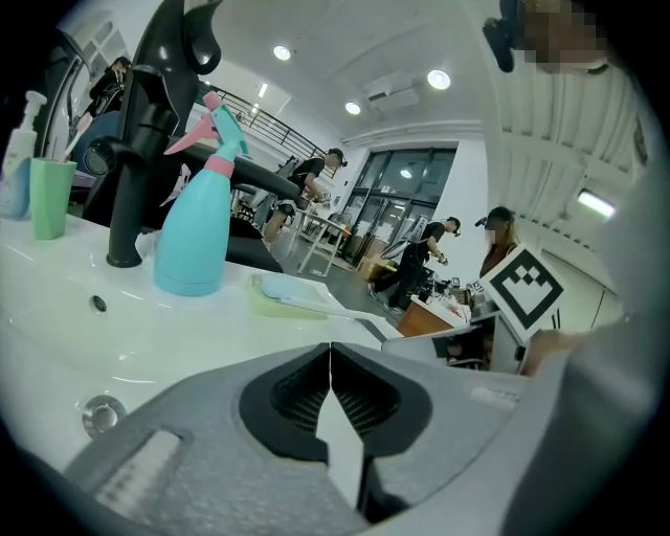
depth of the spot at <426, 214>: 11.6ft
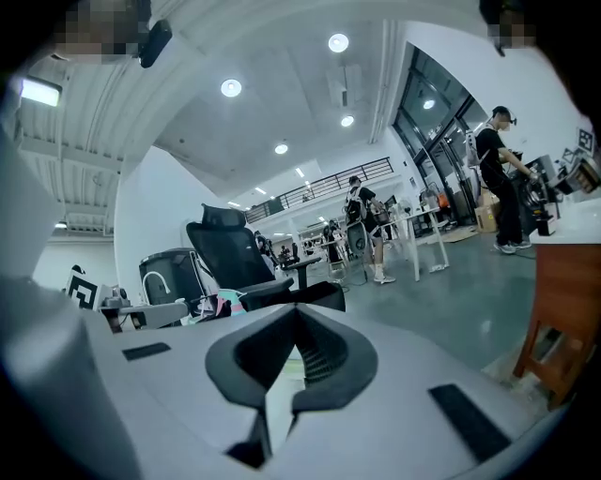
depth of the spot at <186, 198>: 8.8ft
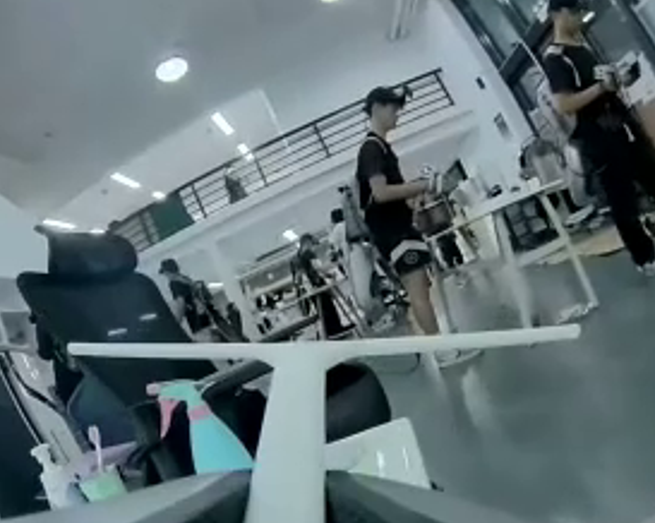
depth of the spot at <41, 32>: 10.7ft
